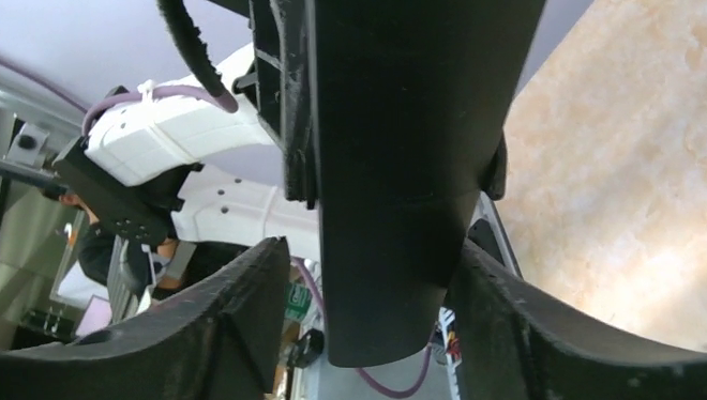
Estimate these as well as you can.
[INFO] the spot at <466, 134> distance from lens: 87 millimetres
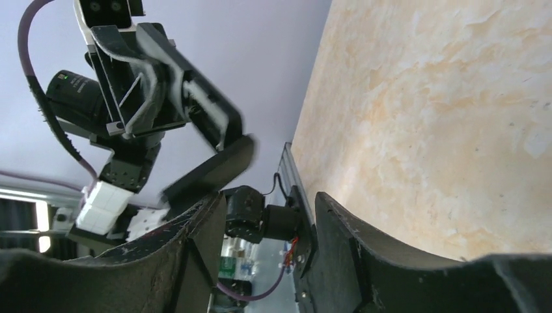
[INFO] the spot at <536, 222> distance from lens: 146 millimetres
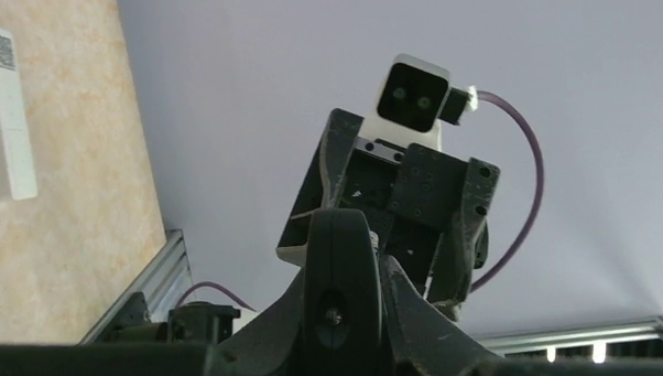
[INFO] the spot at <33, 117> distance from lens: 493 millimetres
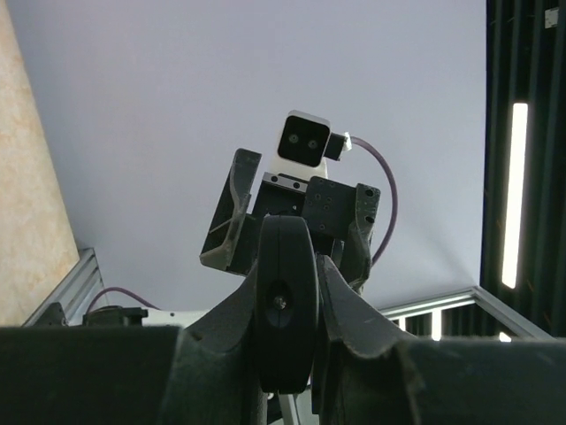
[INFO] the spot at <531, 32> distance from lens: 2108 millimetres
